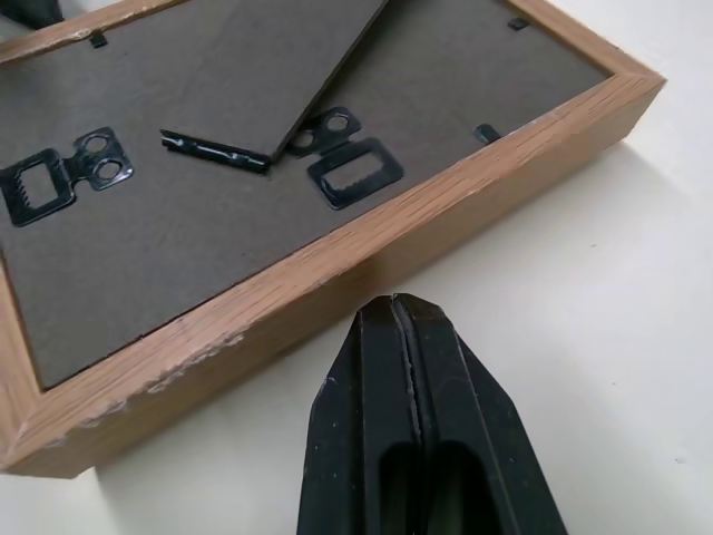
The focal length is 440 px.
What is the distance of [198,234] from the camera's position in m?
0.10

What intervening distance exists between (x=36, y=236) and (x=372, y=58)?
0.344 ft

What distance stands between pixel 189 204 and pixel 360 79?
6.3cm

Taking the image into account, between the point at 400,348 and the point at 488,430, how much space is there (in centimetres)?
1.8

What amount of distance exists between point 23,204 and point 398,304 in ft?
0.32

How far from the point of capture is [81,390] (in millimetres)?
82

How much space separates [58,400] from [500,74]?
0.14 meters

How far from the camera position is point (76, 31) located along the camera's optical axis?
151 millimetres

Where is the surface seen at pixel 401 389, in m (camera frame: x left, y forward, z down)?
(-0.008, 0.065, 0.018)

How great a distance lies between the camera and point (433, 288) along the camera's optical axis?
12.3cm

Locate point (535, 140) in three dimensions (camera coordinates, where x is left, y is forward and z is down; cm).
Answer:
(-4.7, 11.2, -3.2)

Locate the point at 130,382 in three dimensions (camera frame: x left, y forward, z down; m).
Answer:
(0.041, 0.083, 0.022)

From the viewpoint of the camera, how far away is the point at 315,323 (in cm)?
10.3

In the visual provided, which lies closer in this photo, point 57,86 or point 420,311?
point 420,311

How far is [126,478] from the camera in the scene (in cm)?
10.2

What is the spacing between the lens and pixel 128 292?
9.5 cm

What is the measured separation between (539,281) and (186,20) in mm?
144

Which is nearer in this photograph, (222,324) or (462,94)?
(222,324)

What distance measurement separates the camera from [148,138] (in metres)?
0.12

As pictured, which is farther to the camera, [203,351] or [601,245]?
[601,245]

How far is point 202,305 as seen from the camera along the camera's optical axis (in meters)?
0.09
